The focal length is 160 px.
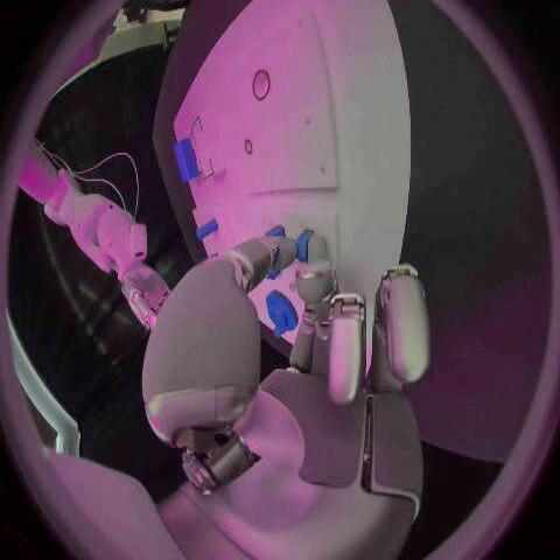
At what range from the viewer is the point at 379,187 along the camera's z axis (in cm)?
9.0

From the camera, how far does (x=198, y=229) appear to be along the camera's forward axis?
234mm

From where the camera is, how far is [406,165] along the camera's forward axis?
0.072 metres

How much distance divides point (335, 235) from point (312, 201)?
0.102ft

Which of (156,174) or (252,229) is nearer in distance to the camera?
(252,229)

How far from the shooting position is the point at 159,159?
0.393 metres

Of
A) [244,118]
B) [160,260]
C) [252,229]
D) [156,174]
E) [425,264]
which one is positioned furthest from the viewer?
[160,260]

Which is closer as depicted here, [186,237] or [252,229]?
[252,229]

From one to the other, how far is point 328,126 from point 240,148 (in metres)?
0.100

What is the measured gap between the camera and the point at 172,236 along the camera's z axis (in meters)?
0.517

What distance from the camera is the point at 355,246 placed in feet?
0.406

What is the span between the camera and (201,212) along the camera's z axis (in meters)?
0.289

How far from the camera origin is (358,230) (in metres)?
0.115

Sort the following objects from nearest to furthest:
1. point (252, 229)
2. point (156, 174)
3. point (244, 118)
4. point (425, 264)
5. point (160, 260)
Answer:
point (425, 264) < point (244, 118) < point (252, 229) < point (156, 174) < point (160, 260)

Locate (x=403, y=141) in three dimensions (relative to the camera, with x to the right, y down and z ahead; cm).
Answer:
(7.4, -6.9, 6.6)

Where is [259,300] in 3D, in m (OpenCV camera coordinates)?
(-0.043, 0.029, 0.302)

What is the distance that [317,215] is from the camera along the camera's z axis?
129 mm

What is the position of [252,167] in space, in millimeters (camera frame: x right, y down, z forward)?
(-31, -95, 150)

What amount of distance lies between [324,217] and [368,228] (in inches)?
1.41

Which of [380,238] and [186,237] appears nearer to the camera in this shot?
[380,238]

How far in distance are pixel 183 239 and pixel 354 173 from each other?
603mm

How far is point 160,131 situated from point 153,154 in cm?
13.1

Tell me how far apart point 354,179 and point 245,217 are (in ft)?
0.472
